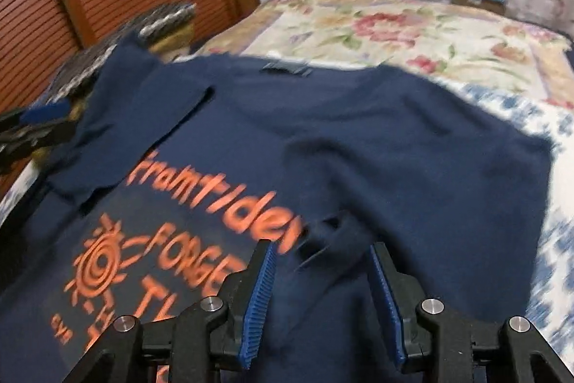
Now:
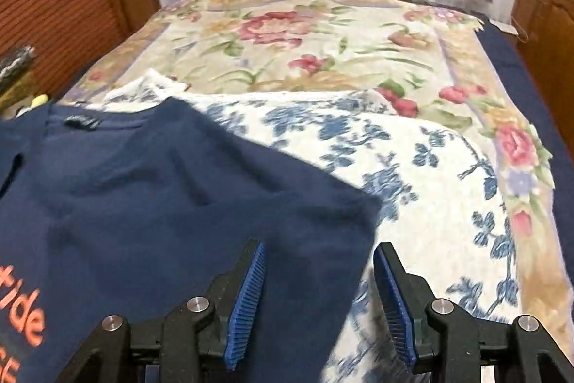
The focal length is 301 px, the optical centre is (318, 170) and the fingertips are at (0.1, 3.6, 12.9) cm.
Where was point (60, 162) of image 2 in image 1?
[268, 98]
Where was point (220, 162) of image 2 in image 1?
[449, 110]
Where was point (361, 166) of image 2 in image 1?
[531, 127]
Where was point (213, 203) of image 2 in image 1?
[451, 134]
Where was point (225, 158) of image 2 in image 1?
[452, 107]
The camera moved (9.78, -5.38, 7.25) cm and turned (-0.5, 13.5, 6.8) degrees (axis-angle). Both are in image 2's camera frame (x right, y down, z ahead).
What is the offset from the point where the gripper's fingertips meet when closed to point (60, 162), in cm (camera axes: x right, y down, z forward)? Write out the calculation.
In image 1: (268, 98)
Lens distortion: too large to triangulate
Depth by eye ≈ 17.5 cm
Right of the camera ≈ -20.8 cm
Down from the camera ≈ -0.7 cm
From the fingertips = (right, down, depth) - fingertips = (-20.8, -0.7, 17.5) - (0.1, 3.6, 12.9) = (-20.9, -4.3, 4.6) cm
Would closing now pinch that exact spot? no
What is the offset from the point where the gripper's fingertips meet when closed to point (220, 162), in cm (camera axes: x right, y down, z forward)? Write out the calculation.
In image 1: (449, 110)
Lens distortion: too large to triangulate
Depth by eye ≈ 16.2 cm
Right of the camera ≈ -5.5 cm
Down from the camera ≈ -0.4 cm
From the fingertips = (right, down, depth) - fingertips = (-5.5, -0.4, 16.2) - (0.1, 3.6, 12.9) = (-5.6, -4.0, 3.3) cm
Would closing now pinch that exact spot? no
